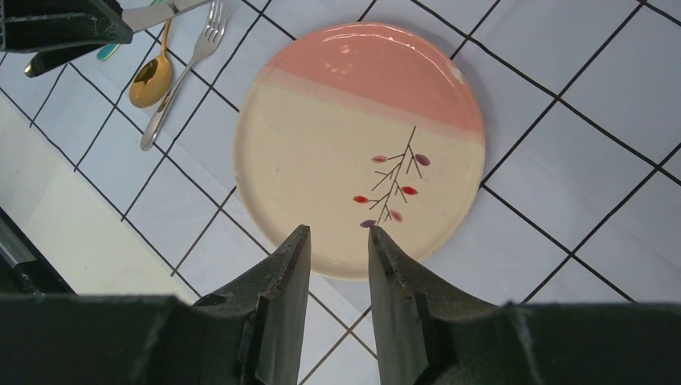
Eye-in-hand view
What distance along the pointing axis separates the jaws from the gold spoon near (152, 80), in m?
Along the gripper's pointing direction, the gold spoon near (152, 80) lies ahead of the fingertips by 0.209 m.

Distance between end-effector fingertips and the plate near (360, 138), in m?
The plate near (360, 138) lies roughly 0.151 m from the fingertips.

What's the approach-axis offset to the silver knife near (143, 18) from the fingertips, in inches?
To be level with the silver knife near (143, 18), the gripper must still advance 7.5 in.

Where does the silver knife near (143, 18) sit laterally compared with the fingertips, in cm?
The horizontal offset in the image from the tool tip to the silver knife near (143, 18) is 15.2 cm to the left.

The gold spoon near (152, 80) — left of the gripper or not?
Yes

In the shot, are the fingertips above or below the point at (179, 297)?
The fingertips appear above the point at (179, 297) in the shot.

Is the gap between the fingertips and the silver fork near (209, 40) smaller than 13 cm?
No

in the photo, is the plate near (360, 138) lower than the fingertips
No.

